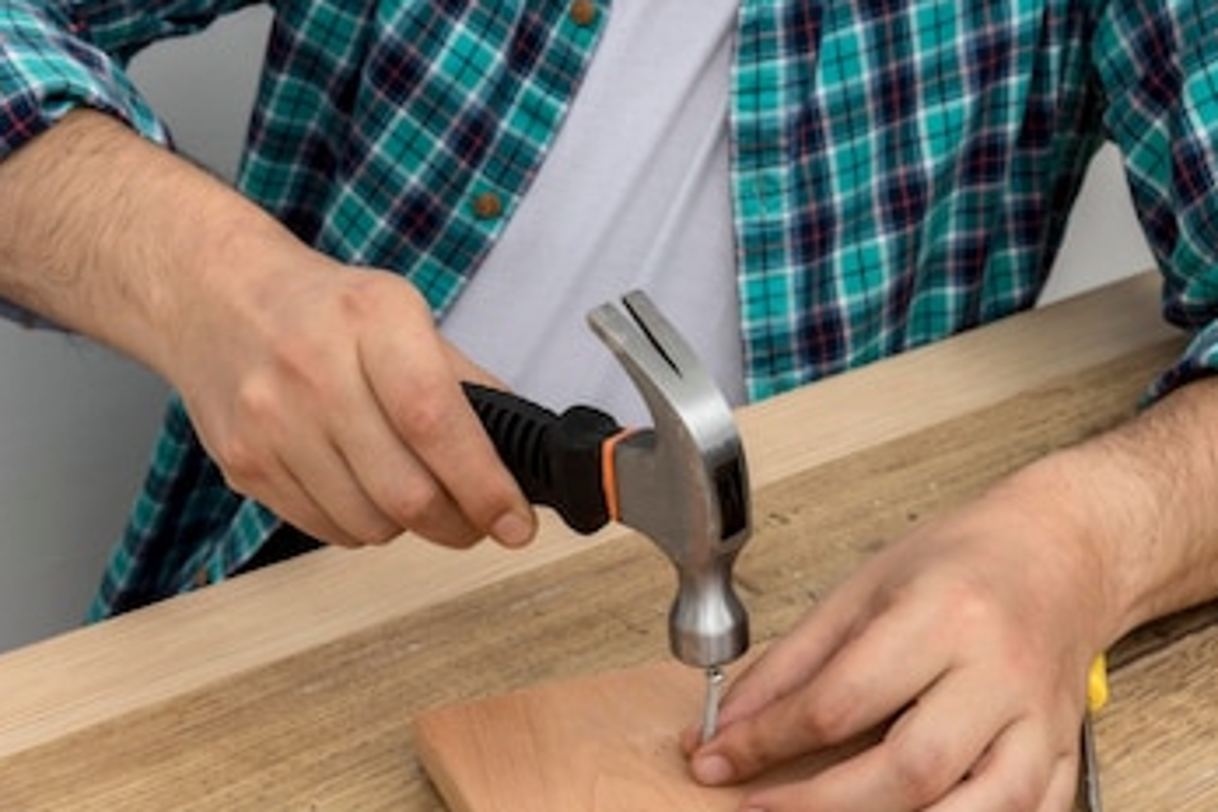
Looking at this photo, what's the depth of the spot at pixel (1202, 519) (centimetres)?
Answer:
The spot at pixel (1202, 519) sits about 121.8 centimetres away.
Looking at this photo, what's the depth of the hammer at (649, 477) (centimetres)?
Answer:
The hammer at (649, 477) sits about 104.3 centimetres away.
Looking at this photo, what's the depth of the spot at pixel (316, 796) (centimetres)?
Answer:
The spot at pixel (316, 796) sits about 112.1 centimetres away.
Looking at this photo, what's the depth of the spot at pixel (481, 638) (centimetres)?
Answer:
The spot at pixel (481, 638) sits about 120.8 centimetres away.
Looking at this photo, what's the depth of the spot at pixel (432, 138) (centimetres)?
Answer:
The spot at pixel (432, 138) sits about 143.8 centimetres away.
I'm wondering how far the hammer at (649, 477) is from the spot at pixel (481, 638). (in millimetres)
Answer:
They're about 181 millimetres apart.
